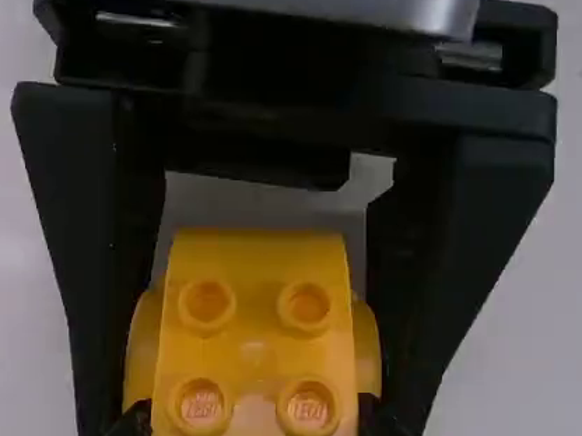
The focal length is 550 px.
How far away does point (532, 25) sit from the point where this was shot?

10.8 centimetres

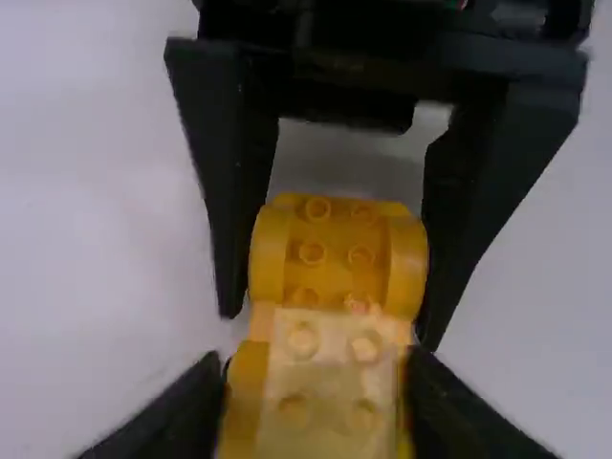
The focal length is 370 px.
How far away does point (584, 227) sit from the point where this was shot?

15.7 centimetres

